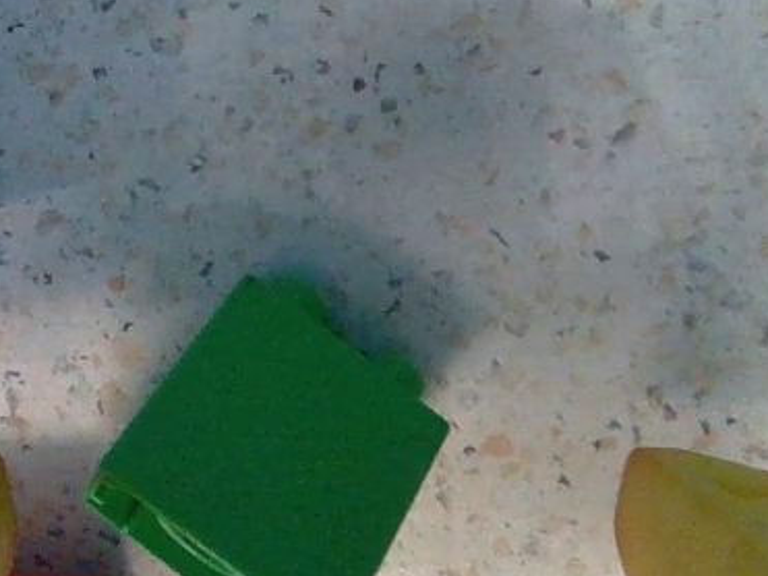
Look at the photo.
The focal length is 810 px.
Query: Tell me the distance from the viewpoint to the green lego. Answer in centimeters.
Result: 9.1cm.
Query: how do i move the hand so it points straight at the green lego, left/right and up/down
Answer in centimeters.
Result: Left: 0.5cm / up: 0.4cm.
